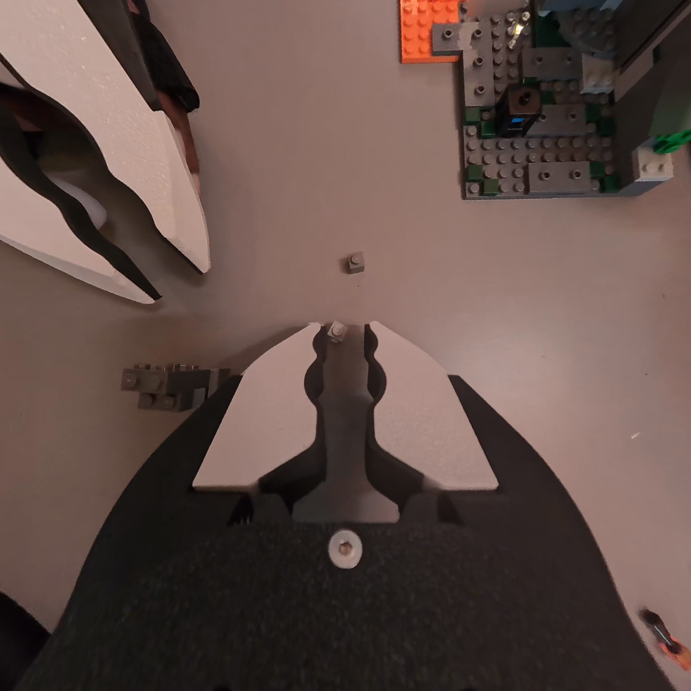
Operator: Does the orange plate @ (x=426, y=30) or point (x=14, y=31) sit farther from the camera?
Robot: orange plate @ (x=426, y=30)
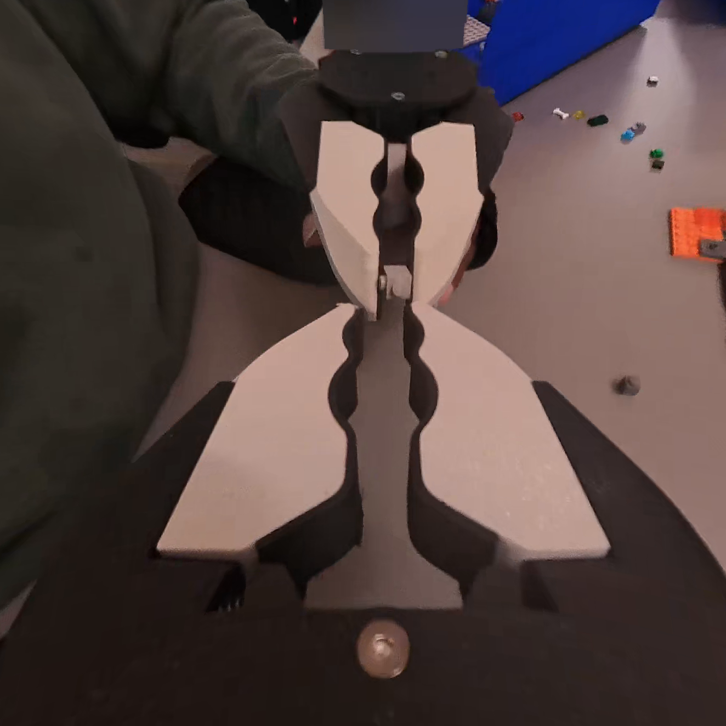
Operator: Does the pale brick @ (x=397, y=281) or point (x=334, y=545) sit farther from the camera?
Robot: pale brick @ (x=397, y=281)
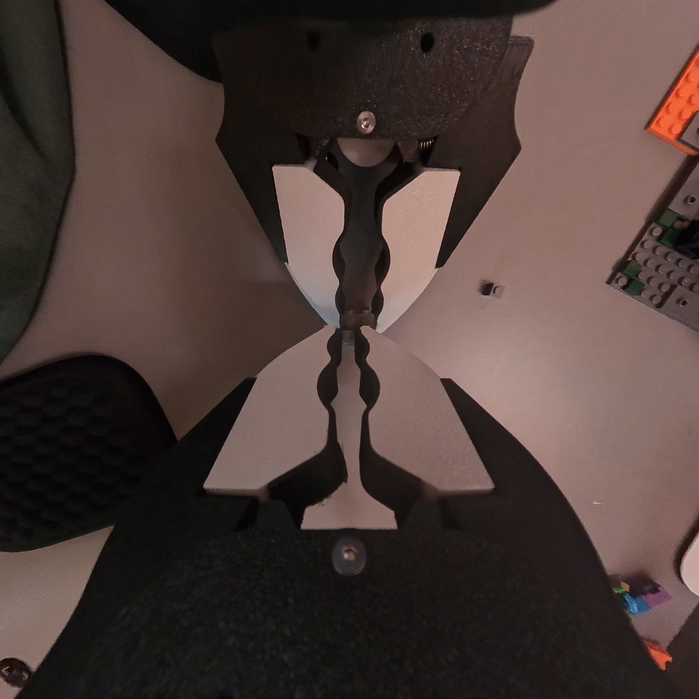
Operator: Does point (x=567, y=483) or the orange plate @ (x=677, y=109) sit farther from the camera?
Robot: point (x=567, y=483)
